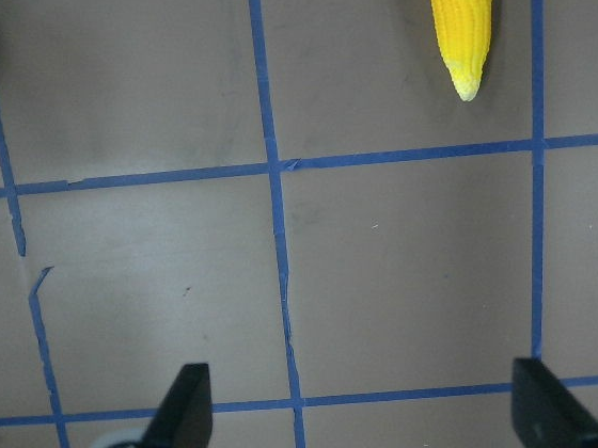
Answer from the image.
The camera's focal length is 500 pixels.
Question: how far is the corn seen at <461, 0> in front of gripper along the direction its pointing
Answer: 23.8 centimeters

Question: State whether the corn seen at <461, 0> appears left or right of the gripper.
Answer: right

